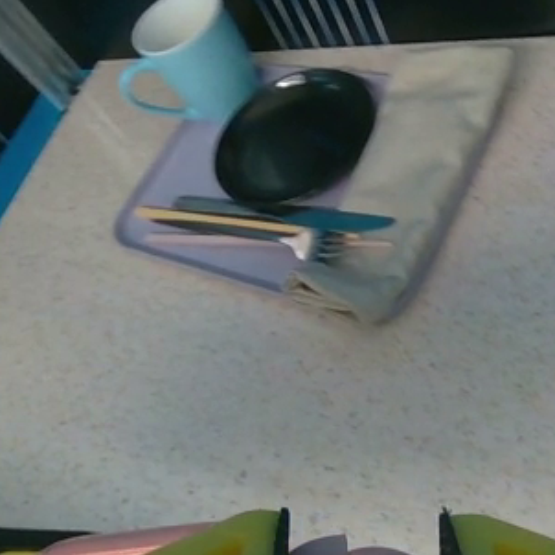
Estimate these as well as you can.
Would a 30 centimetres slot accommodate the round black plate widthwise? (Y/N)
Y
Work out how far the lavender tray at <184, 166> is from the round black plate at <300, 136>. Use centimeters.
roughly 12.3 centimetres
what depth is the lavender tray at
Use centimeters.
roughly 66.9 centimetres
